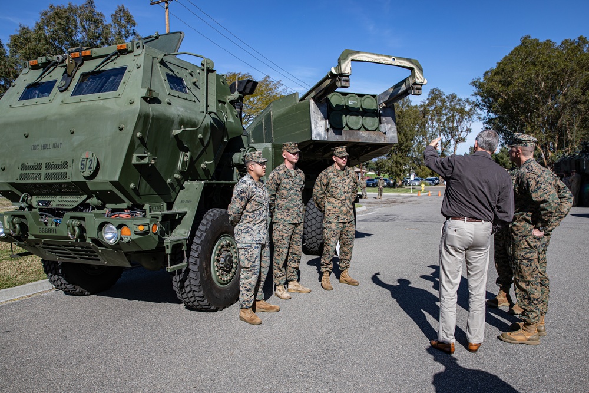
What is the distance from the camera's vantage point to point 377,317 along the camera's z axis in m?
4.57

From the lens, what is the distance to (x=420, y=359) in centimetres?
356

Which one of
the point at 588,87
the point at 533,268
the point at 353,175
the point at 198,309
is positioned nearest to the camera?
the point at 533,268

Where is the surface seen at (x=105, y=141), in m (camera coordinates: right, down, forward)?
(-1.89, -0.55, 4.22)

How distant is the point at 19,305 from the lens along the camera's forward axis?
5.17 meters

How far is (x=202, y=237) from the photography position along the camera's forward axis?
182 inches

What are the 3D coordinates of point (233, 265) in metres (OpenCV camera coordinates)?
(-0.73, 0.83, 5.08)

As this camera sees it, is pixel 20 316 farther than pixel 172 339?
Yes

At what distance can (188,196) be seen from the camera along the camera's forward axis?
4.82 m

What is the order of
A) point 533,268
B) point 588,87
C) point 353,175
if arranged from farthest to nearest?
point 588,87 → point 353,175 → point 533,268

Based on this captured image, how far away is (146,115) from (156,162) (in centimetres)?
50

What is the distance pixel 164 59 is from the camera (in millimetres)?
4930

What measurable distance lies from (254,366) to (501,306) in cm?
307

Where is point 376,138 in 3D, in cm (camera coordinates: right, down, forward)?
(147, -104, 763)

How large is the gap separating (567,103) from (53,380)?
113 ft

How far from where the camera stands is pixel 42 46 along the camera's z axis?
18.8m

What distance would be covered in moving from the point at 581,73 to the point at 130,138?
33370 mm

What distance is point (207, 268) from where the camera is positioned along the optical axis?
4648 mm

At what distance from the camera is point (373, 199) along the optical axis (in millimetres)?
29953

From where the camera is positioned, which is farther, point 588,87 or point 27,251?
point 588,87

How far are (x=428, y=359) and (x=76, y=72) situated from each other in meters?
4.81

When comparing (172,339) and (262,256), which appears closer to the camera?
(172,339)

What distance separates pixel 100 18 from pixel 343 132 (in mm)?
18409
